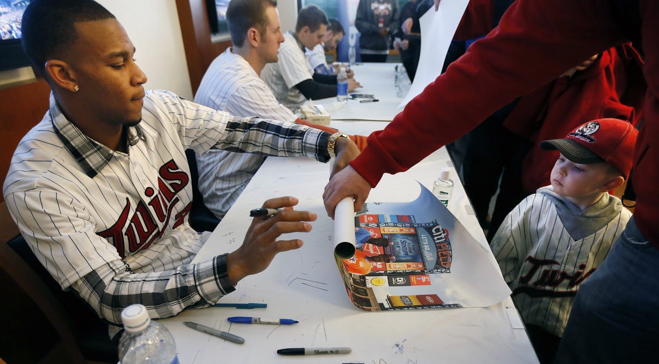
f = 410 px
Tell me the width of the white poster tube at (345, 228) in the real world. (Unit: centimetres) Best guess: 4 cm.
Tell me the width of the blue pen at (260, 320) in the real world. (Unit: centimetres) Best guess: 1 cm.
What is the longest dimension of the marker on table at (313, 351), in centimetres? Looks like 13 cm.
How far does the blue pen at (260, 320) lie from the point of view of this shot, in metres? I'd estimate 0.78 m.
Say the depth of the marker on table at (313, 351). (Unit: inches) 29 in or so.
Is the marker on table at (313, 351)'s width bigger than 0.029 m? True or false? false
